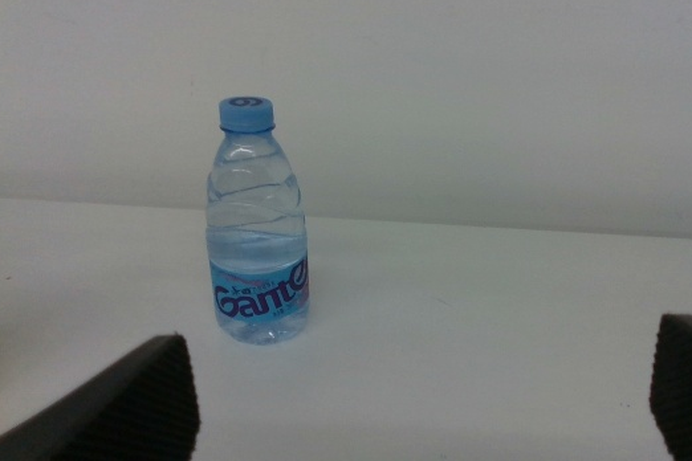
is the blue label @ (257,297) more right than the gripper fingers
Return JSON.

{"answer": false}

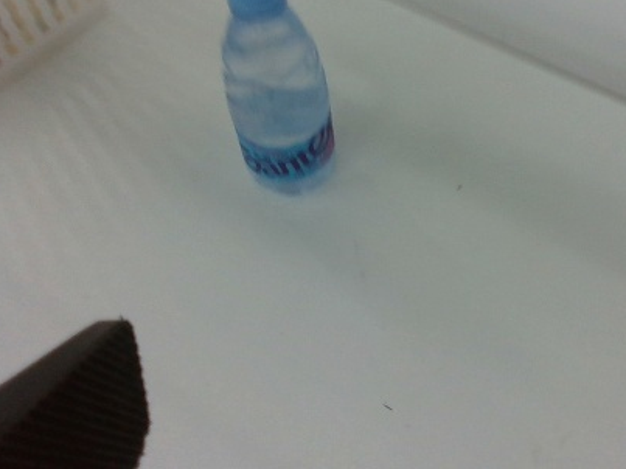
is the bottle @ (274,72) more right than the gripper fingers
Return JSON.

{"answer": false}

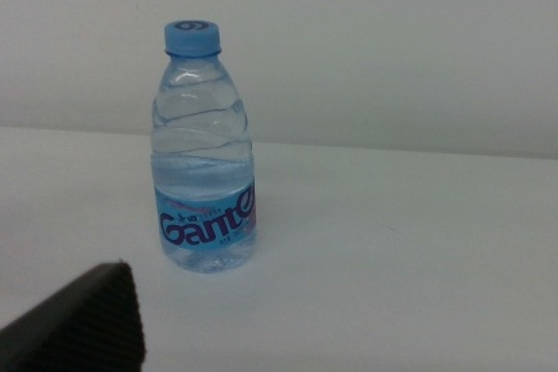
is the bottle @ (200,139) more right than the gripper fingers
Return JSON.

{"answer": false}

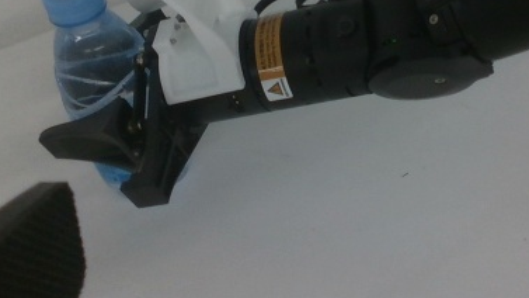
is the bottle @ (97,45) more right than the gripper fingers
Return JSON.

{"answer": false}

